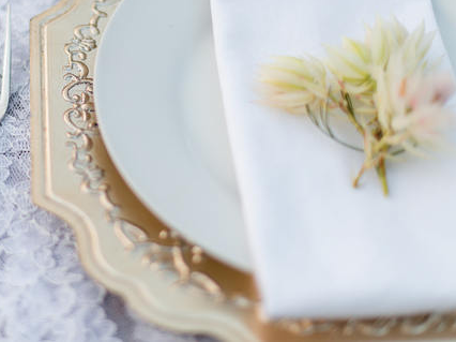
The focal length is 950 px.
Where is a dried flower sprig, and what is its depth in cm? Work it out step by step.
Pixel: (370, 92)
Edge pixels: (259, 75), (452, 114)
Size in pixels = √((452 − 259)² + (114 − 75)²) = 197 px
Physical size ≈ 9.8 cm
Depth = focal length × physical size ÷ size in pixels = 950 × 9.8 ÷ 197 = 47.3 cm
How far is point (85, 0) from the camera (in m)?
0.570
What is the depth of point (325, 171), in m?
0.466
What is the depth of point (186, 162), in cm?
47.5
